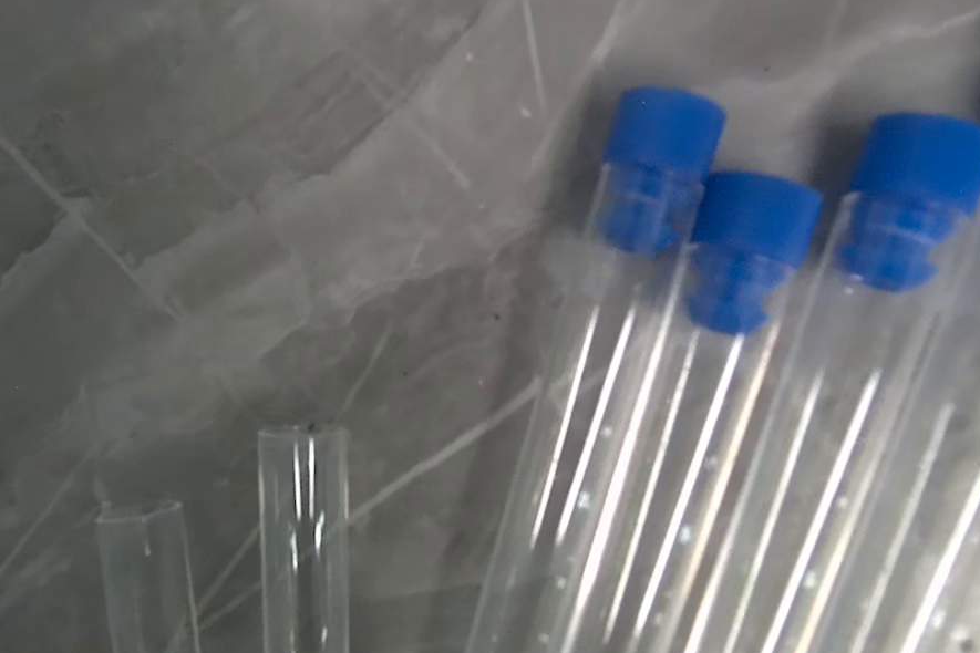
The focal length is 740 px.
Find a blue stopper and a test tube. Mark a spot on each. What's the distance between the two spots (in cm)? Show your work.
Blue stopper: at (753, 230), depth ≈ 10.5 cm
Test tube: at (141, 535), depth ≈ 14.2 cm
Difference across the image ≈ 11.0 cm
Depth difference = 14.2 − 10.5 = 3.7 cm
Distance = √(difference across the image² + depth difference²) = √(11.0² + 3.7²) = 11.6 cm
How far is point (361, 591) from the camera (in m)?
0.132
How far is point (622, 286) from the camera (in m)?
0.118
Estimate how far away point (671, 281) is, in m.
0.117
